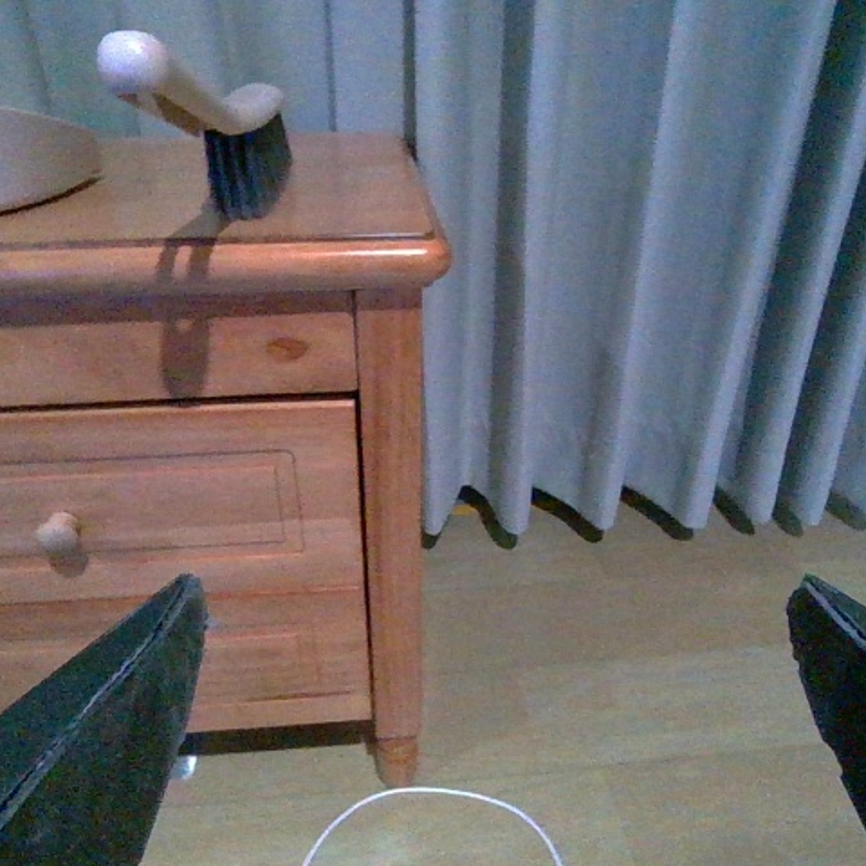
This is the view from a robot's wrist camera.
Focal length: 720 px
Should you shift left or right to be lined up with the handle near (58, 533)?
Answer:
left
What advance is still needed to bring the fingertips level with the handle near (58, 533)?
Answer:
264 millimetres
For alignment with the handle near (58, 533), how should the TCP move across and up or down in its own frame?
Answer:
left 231 millimetres and down 190 millimetres
